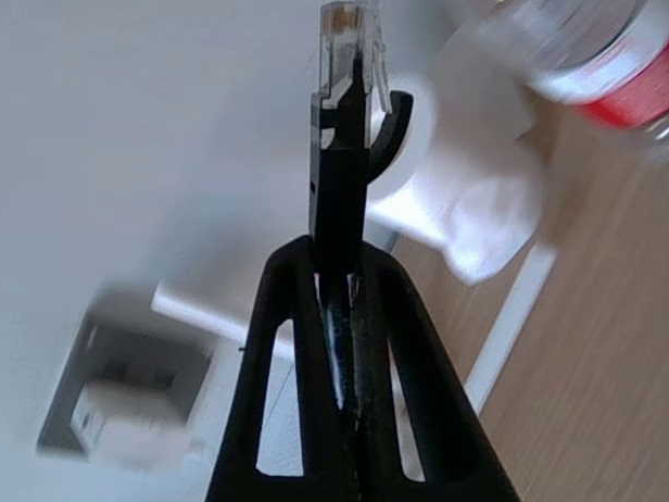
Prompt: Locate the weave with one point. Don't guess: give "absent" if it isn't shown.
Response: absent

Prompt: Give a pixel on an adapter, and its distance along the optical axis in m. Don't guess: give "absent" if it isn't shown.
Response: (125, 426), 0.379 meters

Prompt: is there a wall socket here
Return a boolean.
Response: True

Prompt: Quick one: depth of the surface at (428, 160)? Reply in plain English.
Response: The surface at (428, 160) sits about 0.378 meters away.

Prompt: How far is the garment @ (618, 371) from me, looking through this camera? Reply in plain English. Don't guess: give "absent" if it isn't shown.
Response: absent

